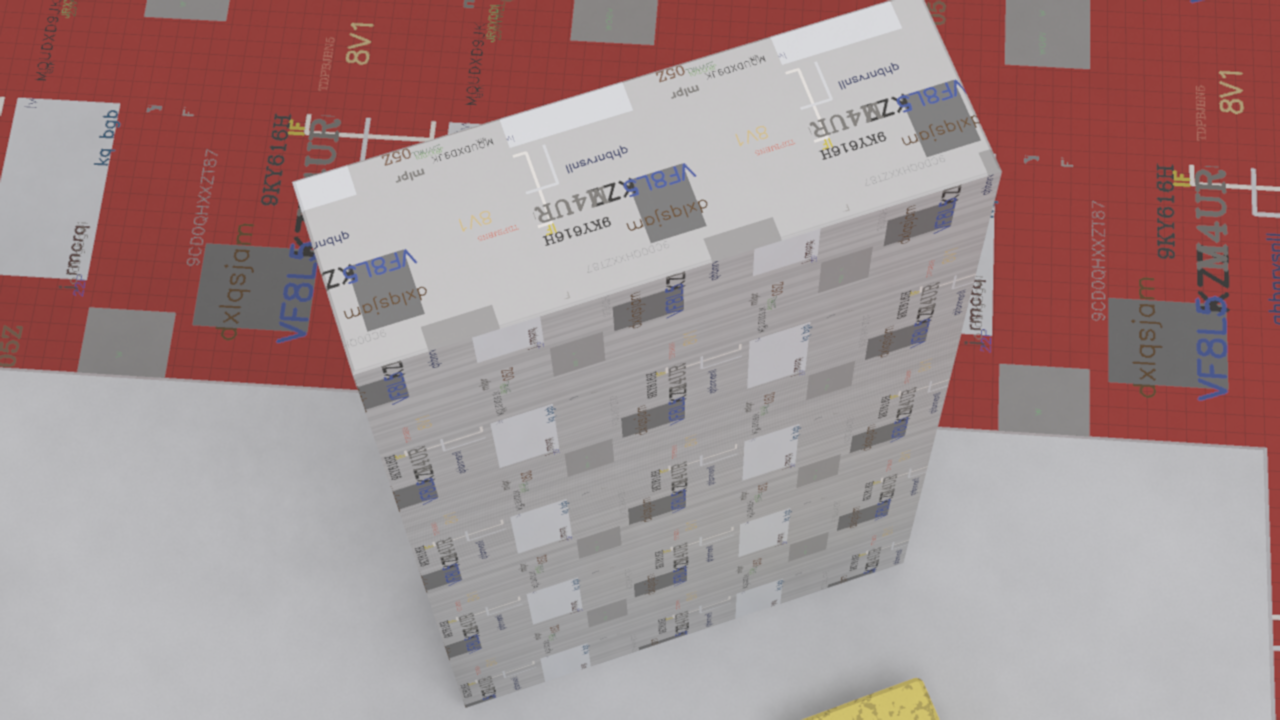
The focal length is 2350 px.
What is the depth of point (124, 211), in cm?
191.6
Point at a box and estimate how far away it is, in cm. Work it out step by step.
Position in the image: (663, 337)
Opposite edges: (377, 445), (981, 248)
Apparent size = √((981 − 377)² + (445 − 248)²) = 635 px
True size ≈ 17.7 cm
Depth = focal length × true size ÷ apparent size = 2350 × 17.7 ÷ 635 = 65.5 cm
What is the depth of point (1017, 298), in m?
1.868
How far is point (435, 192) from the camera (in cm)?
61.9
